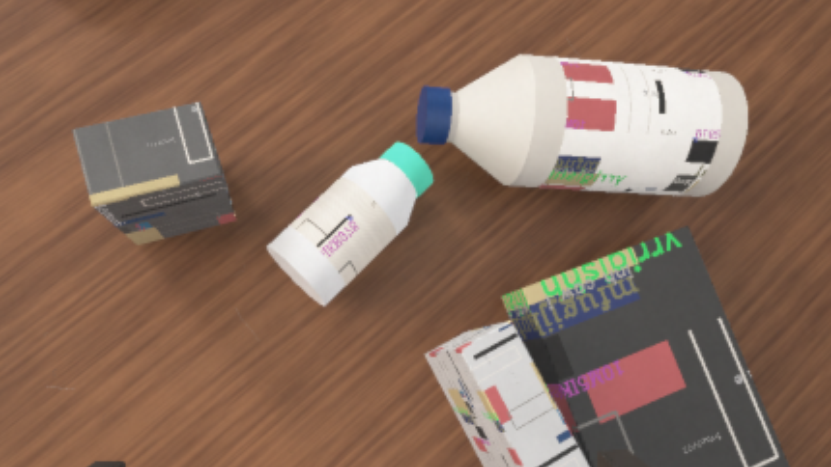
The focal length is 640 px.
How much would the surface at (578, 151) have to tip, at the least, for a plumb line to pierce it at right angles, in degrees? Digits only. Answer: 45
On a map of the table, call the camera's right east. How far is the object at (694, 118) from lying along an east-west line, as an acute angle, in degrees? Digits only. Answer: 0
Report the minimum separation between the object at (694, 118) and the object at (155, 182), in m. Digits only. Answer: 0.105
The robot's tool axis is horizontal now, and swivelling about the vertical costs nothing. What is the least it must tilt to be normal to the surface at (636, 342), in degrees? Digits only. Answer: 90
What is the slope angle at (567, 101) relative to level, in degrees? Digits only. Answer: 4
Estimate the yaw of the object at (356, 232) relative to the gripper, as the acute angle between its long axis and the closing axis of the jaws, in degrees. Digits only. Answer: 44
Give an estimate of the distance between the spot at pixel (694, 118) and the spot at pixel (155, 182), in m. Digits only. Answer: 0.266
